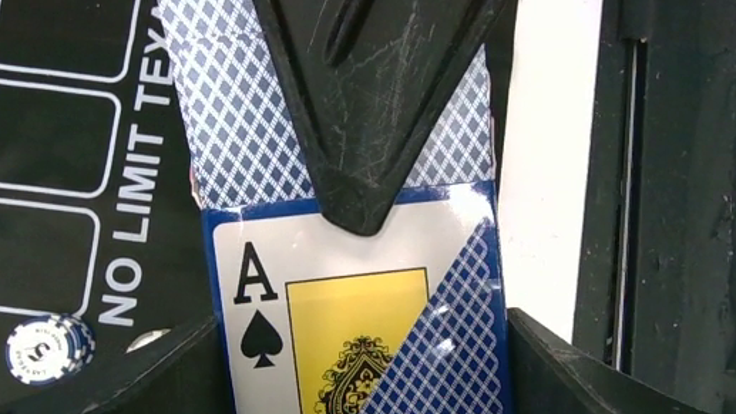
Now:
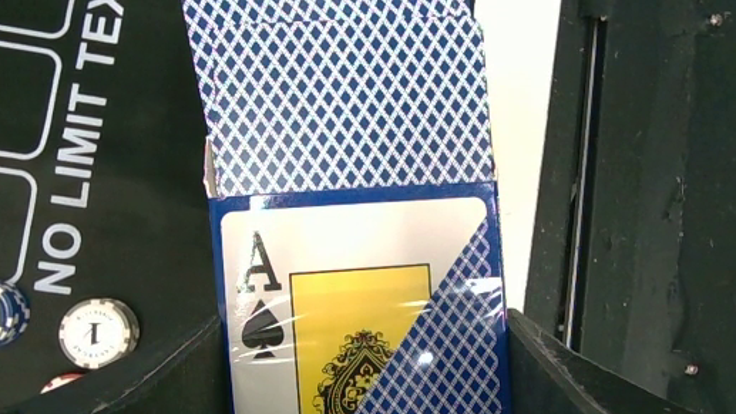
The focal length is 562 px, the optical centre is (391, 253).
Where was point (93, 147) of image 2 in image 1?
[151, 184]
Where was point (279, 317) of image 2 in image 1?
moved
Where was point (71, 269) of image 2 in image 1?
[133, 302]
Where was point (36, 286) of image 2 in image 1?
[100, 319]
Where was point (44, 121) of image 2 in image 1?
[106, 161]
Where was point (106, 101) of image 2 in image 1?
[162, 140]
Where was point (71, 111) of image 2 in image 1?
[131, 151]
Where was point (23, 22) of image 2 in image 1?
[86, 68]
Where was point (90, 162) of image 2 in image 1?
[149, 199]
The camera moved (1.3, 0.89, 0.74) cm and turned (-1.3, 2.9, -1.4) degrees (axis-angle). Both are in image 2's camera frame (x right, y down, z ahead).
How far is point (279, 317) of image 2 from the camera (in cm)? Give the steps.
Match in image 1: it moved, so can't triangulate
Depth ≈ 12.4 cm
